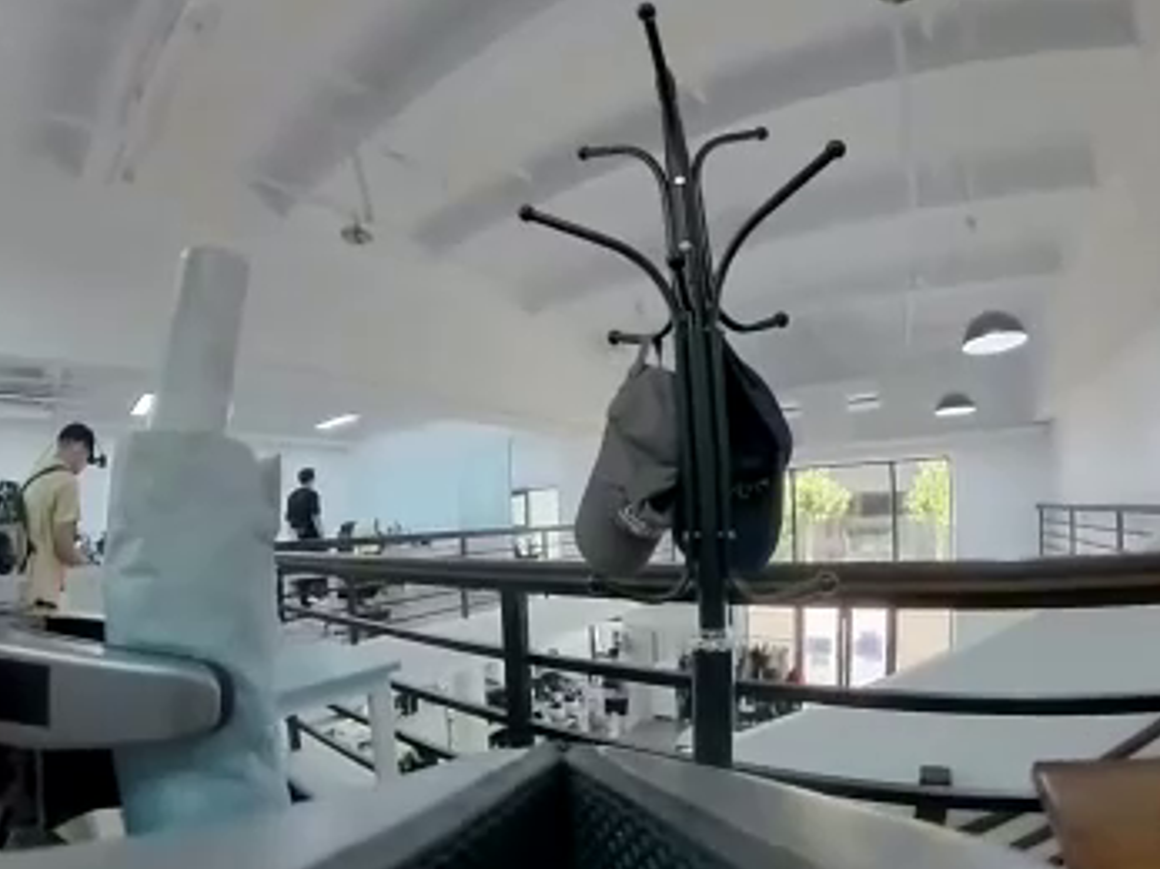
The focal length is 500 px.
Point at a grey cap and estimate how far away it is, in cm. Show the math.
Location: (626, 509)
Endpoints: (607, 571), (667, 373)
Size in the image = √((667 − 607)² + (571 − 373)²) = 207 px
True size ≈ 26.5 cm
Distance from the camera = focal length × true size ÷ size in the image = 500 × 26.5 ÷ 207 = 64.0 cm
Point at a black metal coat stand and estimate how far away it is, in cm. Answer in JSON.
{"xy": [693, 285], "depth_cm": 56.4}
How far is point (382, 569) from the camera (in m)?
1.49
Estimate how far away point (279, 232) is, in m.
3.67
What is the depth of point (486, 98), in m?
2.73
